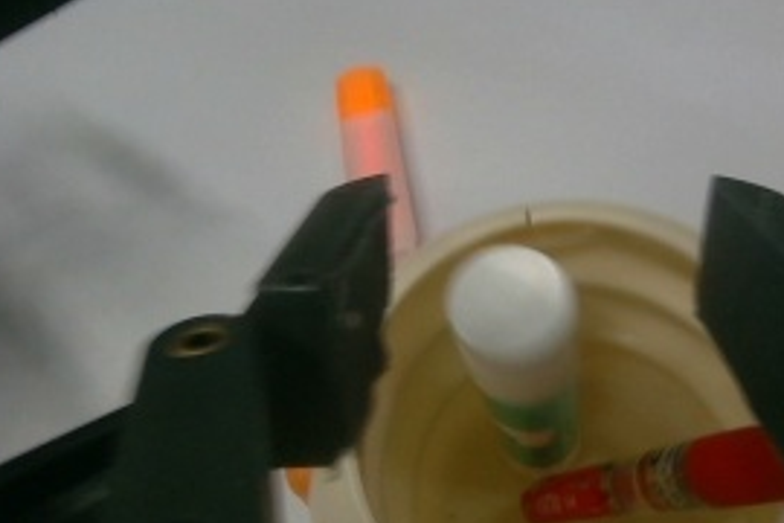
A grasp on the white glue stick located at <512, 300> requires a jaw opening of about 2.3cm.
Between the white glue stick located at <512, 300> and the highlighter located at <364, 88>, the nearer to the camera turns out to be the white glue stick.
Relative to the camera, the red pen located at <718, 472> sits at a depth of 10.1cm.
